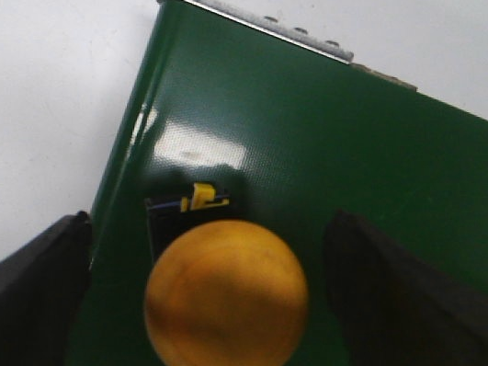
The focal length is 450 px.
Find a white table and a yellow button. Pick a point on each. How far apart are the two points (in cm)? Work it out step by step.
White table: at (6, 79), depth ≈ 22.9 cm
Yellow button: at (227, 300), depth ≈ 12.4 cm
Offset in the image plane ≈ 13.1 cm
Depth offset = 22.9 − 12.4 = 10.5 cm
Distance = √(offset in the image plane² + depth offset²) = √(13.1² + 10.5²) = 16.8 cm
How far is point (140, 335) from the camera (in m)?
0.173
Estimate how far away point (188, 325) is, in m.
0.123
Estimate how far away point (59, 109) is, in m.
0.234
